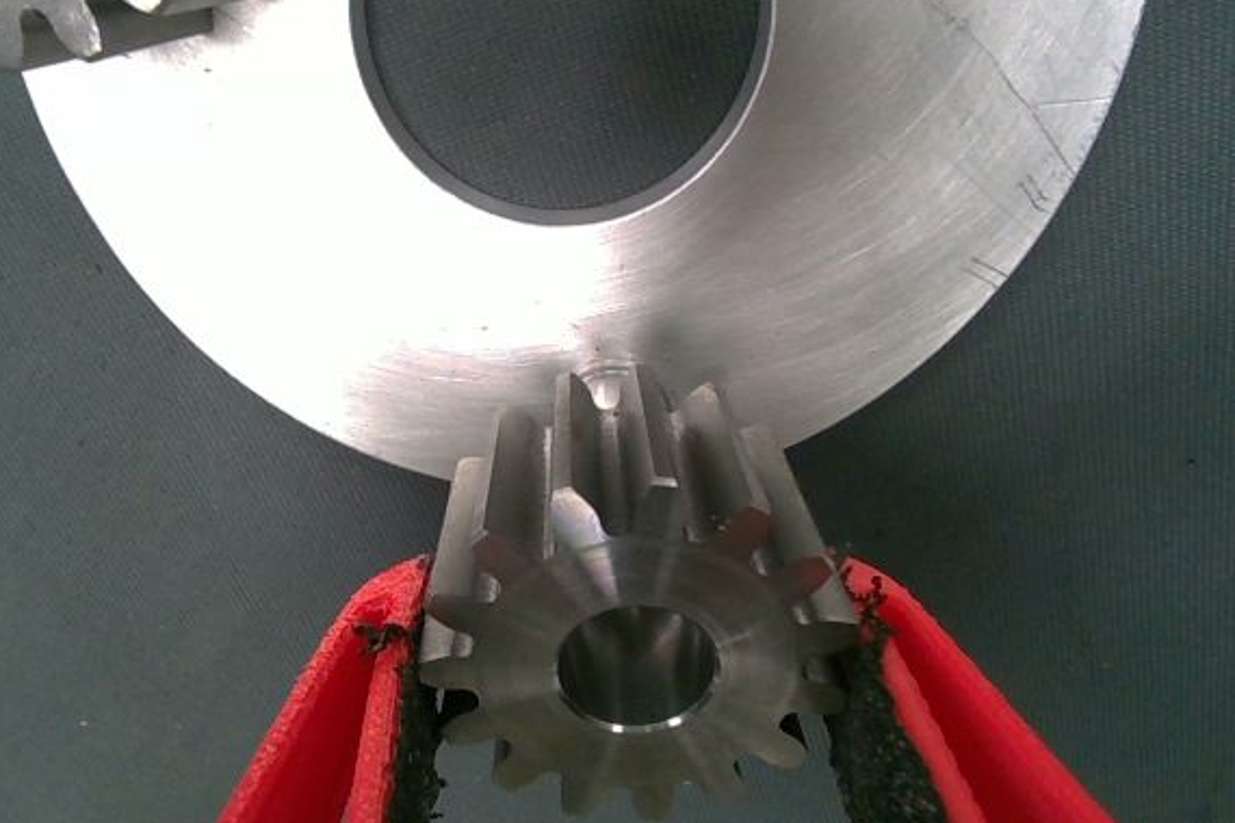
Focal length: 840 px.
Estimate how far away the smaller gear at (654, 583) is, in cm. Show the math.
Physical size ≈ 4.0 cm
Opposite edges: (432, 684), (809, 513)
Apparent size = √((809 − 432)² + (684 − 513)²) = 414 px
Depth = focal length × physical size ÷ apparent size = 840 × 4.0 ÷ 414 = 8.1 cm
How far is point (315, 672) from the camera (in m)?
0.07
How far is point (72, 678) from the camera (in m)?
0.16
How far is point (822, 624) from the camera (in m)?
0.08
